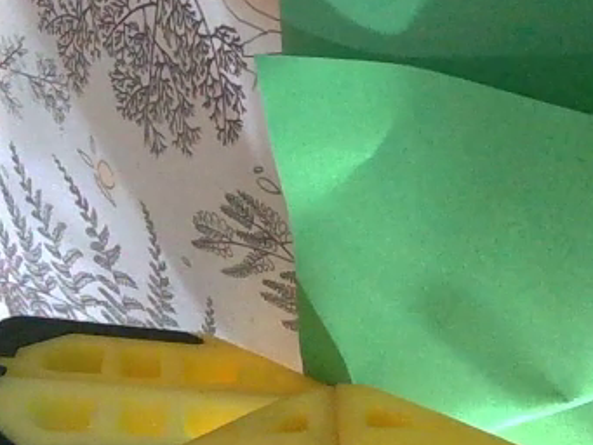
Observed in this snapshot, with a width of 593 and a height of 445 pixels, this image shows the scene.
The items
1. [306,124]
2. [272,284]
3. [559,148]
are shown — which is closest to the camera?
[559,148]

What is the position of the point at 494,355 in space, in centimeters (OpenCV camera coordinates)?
(2.8, 1.9, 9.6)

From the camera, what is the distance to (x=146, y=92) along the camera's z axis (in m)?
0.14

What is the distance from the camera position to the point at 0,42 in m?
0.19

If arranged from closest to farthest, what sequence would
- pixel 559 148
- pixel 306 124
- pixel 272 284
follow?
pixel 559 148 < pixel 306 124 < pixel 272 284

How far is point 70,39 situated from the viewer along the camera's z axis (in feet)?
0.53

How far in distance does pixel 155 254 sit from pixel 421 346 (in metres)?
0.08

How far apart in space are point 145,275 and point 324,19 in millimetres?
96

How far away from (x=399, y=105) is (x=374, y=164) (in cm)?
1.0

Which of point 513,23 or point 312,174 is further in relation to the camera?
point 312,174

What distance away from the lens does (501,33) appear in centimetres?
8.0

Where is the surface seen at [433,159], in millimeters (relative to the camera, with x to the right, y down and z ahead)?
(19, -9, 92)

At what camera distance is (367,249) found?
107 millimetres

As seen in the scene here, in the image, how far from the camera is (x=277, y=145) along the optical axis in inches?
4.11

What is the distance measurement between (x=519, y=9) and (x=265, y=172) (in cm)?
6.0

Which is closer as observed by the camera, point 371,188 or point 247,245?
point 371,188

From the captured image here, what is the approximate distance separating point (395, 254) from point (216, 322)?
2.54 inches

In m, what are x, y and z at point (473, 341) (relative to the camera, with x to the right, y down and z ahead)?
(0.026, 0.017, 0.098)

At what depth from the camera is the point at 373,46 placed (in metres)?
0.09

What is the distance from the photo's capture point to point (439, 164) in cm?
9.2

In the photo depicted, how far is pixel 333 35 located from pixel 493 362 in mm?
52

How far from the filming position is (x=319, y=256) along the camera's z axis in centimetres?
11.4
